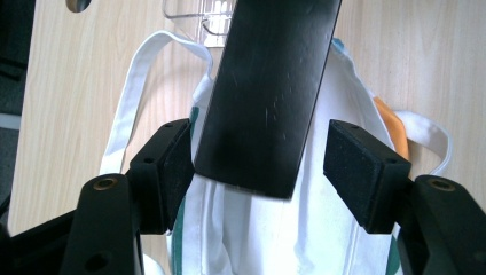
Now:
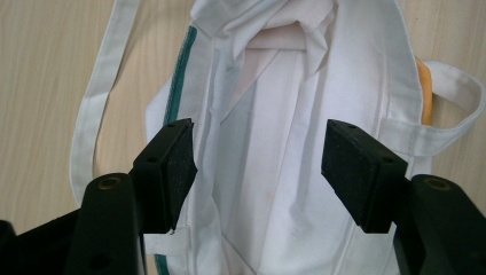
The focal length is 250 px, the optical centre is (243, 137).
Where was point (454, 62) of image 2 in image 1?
[427, 108]
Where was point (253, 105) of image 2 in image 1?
hidden
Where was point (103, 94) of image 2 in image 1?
[120, 150]
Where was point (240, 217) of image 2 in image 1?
[249, 256]
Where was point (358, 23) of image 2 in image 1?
[336, 86]
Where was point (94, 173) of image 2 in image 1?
hidden
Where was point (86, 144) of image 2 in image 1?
hidden
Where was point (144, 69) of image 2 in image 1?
[155, 126]
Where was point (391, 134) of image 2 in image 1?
hidden
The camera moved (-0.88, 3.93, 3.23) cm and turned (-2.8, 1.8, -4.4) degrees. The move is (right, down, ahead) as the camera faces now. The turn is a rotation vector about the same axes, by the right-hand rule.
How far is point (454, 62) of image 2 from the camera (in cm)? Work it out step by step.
In image 1: (427, 108)
Lens distortion: small
Corrected for the turn = (427, 108) rotated by (2.8, -1.8, 4.4) degrees = (418, 110)
Disparity in y = 110 - 62 = 48 px
Pixels from centre = 110 - 137 = -27 px
Depth = (focal length * move down - pixels from centre * move ahead) / disparity = (250 * 3.93 - (-27) * 3.23) / 48 = (982.5 - (-87.21)) / 48 = 1069.71 / 48 = 22.3 cm
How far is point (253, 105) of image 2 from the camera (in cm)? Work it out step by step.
In image 1: hidden, so can't triangulate
Estimated depth: about 25.2 cm
